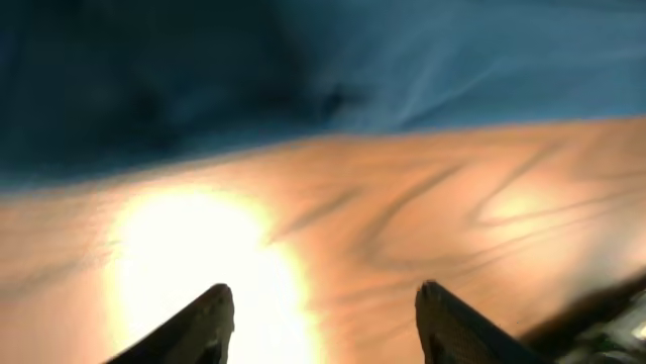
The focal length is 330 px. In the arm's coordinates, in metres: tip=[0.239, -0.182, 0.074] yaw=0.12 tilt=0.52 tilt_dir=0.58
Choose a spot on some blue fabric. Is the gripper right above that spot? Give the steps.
Blue fabric: at (148, 81)
Where the gripper would land: (249, 213)
Error right in the picture ≈ -0.040 m
Error up in the picture ≈ 0.064 m
Picture right, in the arm's axes = (cos(yaw), sin(yaw)) = (cos(0.12), sin(0.12)) = (0.993, 0.120)
Picture up, in the arm's axes = (-sin(yaw), cos(yaw)) = (-0.120, 0.993)
Move = error right × picture right + error up × picture up = -0.040 × (0.993, 0.120) + 0.064 × (-0.120, 0.993) = (-0.047, 0.059) m
New position = tip + move = (0.239, -0.182) + (-0.047, 0.059) = (0.192, -0.123) m
Distance to move = √((-0.047)² + 0.059²) = 0.075 m
Lined up (within 0.02 m)? 0.075 ≥ 0.02, so no
